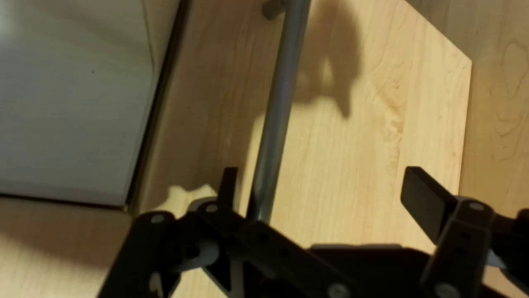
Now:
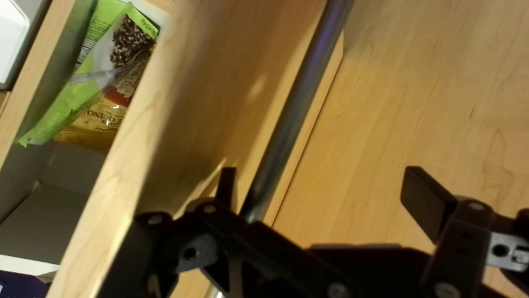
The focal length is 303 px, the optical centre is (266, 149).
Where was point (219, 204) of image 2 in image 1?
on the gripper
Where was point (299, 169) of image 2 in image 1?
hidden
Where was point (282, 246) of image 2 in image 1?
on the gripper
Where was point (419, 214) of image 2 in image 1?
on the gripper
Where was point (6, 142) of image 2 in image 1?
out of view
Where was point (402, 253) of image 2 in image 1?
on the gripper
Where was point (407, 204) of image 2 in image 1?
on the gripper
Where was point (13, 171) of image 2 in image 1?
out of view
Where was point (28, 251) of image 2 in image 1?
out of view
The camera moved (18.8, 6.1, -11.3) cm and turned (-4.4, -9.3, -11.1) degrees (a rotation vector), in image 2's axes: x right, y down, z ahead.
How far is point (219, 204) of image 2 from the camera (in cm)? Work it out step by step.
Same point in image 1: it moves with the camera, so can't triangulate
Depth by eye ≈ 11.6 cm
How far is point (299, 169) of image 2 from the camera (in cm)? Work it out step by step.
Same point in image 1: hidden, so can't triangulate
Depth by eye ≈ 37.7 cm
